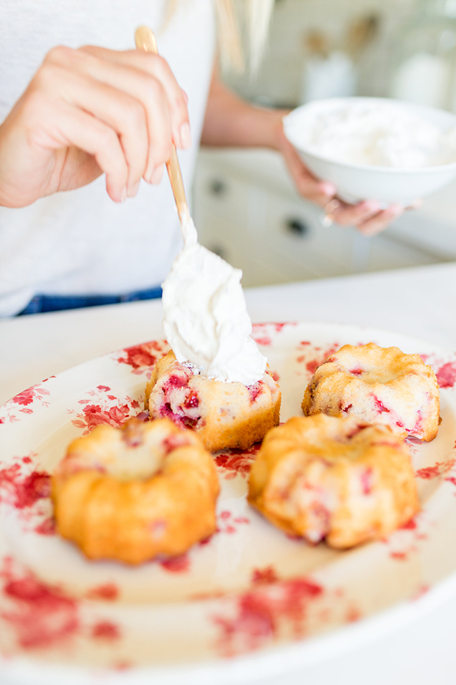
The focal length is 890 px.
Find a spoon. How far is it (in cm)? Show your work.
Position in the image: (173, 161)
Endpoints: (143, 26), (186, 224)
Size in pixels = √((186 - 143)² + (224 - 26)²) = 203 px
True size ≈ 10.5 cm
Depth = focal length · true size / size in pixels = 890 · 10.5 / 203 = 46.0 cm
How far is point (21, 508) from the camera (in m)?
0.399
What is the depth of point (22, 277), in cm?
64.1
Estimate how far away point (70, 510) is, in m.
0.376
